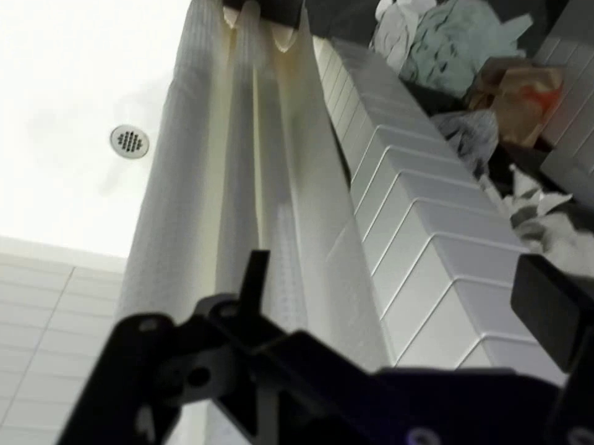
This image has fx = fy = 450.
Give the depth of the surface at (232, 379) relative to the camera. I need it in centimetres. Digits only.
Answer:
12
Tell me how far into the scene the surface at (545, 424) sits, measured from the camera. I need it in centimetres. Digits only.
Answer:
8
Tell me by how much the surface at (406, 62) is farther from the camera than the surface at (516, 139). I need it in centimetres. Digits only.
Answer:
24
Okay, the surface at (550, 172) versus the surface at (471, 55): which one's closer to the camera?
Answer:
surface at (550, 172)
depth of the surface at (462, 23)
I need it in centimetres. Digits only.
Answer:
161
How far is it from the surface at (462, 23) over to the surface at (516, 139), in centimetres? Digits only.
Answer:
49
